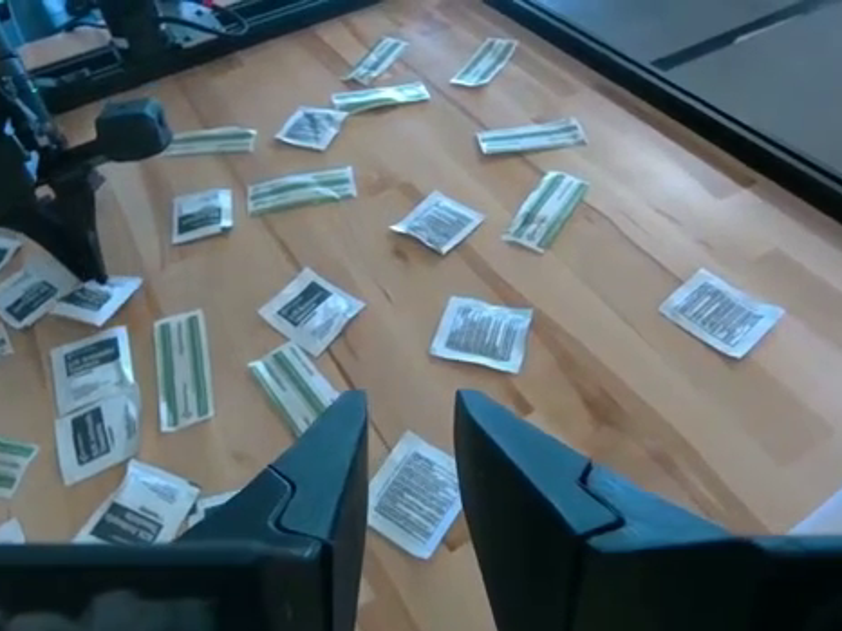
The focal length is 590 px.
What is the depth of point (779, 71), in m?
1.982
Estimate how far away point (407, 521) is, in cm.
31.1
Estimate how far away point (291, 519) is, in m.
0.062
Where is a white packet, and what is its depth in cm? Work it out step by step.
Location: (311, 308)
Edge pixels: (286, 337), (333, 283)
Size in pixels = sqrt((333 - 286)^2 + (337 - 283)^2) = 72 px
True size ≈ 5.2 cm
Distance from the camera = focal length * true size / size in pixels = 590 * 5.2 / 72 = 42.6 cm
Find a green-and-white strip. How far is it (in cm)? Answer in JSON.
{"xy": [548, 207], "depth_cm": 45.0}
